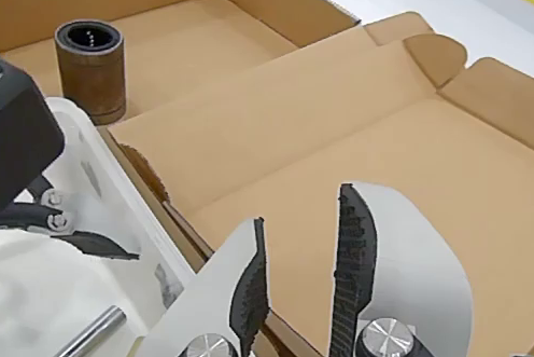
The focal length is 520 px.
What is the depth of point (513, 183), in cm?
40.9
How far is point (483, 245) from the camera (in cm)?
35.7
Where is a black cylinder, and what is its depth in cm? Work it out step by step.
Pixel: (88, 50)
Edges: (61, 74), (124, 70)
Size in pixels = sqrt((124 - 61)^2 + (74 - 70)^2) = 63 px
Real size: about 4.8 cm
Depth = focal length * real size / size in pixels = 520 * 4.8 / 63 = 39.6 cm
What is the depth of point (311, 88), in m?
0.425
